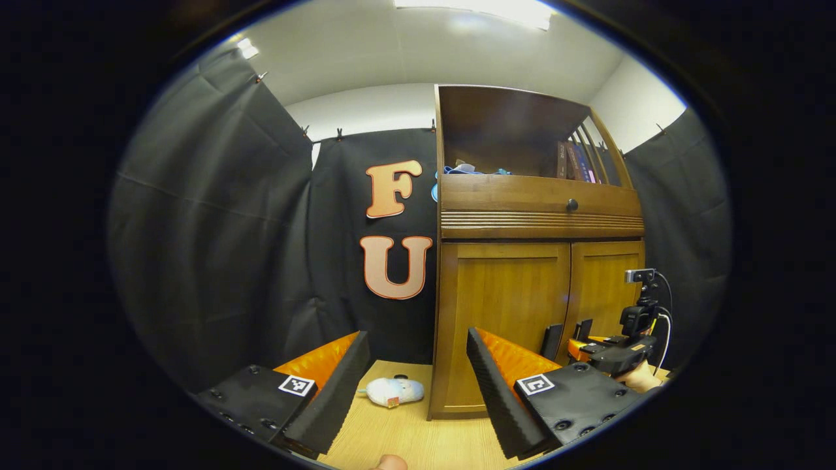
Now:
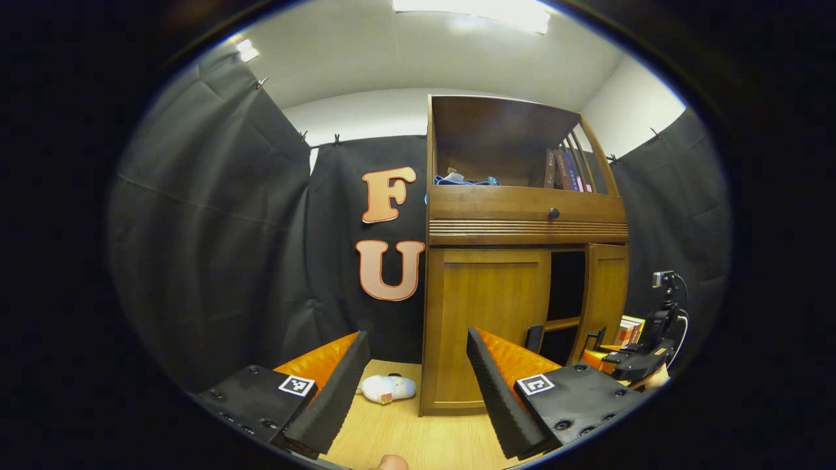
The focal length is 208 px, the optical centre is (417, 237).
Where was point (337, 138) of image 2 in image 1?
[339, 133]
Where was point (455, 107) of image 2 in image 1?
[463, 97]
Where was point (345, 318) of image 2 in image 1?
[349, 317]
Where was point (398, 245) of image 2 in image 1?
[404, 241]
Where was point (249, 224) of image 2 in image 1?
[248, 220]
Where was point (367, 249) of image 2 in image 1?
[371, 245]
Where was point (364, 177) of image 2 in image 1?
[368, 171]
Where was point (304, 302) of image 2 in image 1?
[306, 301]
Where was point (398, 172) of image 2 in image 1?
[404, 166]
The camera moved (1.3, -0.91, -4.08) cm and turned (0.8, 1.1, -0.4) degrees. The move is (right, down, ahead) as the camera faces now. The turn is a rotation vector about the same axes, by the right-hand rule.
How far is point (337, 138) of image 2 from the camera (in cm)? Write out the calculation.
Match in image 1: (339, 133)
Lens distortion: too large to triangulate
Depth by eye ≈ 118.5 cm
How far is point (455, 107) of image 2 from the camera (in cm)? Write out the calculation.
Match in image 1: (463, 97)
Lens distortion: too large to triangulate
Depth by eye ≈ 64.5 cm
